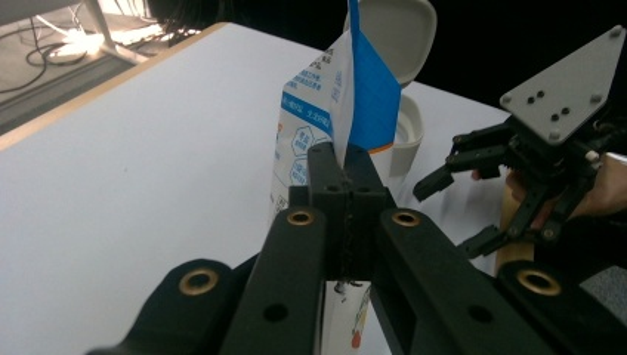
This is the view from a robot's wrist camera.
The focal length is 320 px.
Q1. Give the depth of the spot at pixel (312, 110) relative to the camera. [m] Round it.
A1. Approximately 0.15 metres.

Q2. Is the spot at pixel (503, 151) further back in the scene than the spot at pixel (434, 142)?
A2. no

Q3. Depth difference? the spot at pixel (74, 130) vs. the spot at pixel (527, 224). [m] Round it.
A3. Around 0.12 metres, I think.

